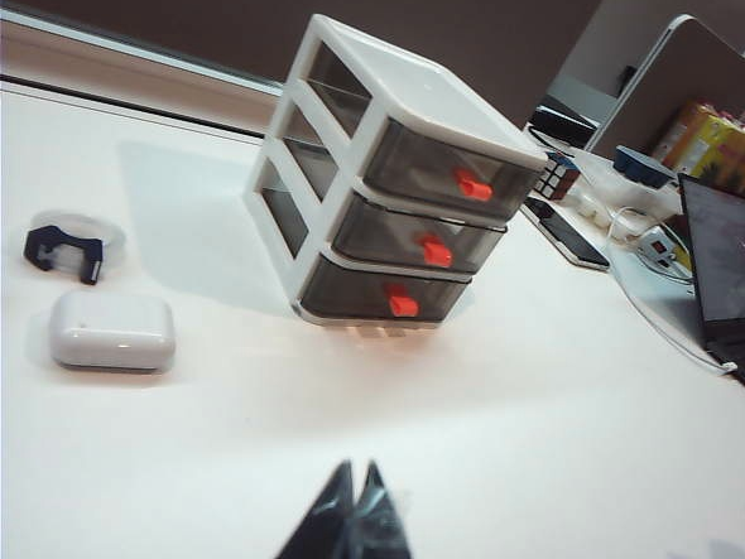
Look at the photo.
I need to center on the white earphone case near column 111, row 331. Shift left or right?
left

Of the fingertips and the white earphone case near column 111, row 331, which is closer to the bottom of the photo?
the fingertips

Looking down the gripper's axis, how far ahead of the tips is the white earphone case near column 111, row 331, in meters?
0.162

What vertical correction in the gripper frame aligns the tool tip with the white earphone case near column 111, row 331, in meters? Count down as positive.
0.088

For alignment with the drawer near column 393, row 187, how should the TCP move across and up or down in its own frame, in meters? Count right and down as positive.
(-0.006, 0.050)

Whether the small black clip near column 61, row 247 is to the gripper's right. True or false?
false

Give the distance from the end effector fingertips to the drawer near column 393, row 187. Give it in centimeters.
26.1

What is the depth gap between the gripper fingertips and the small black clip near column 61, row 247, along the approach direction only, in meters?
0.217

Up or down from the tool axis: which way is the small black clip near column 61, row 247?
down

